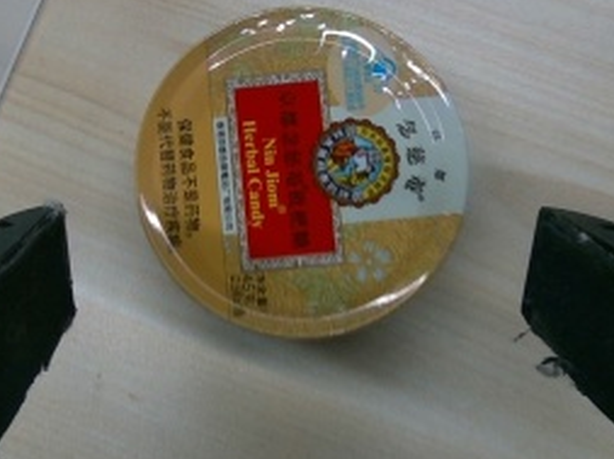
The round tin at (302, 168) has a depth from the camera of 10.9 cm.
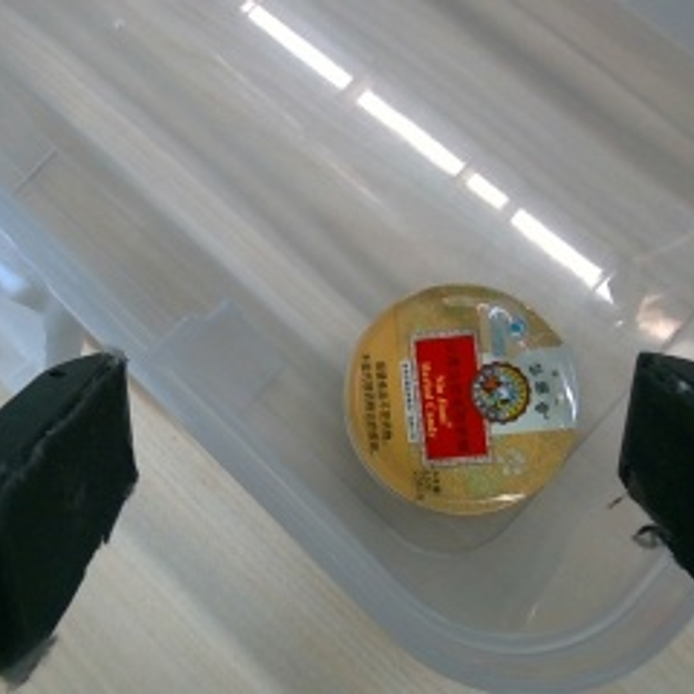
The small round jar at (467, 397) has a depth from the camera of 18.3 cm.
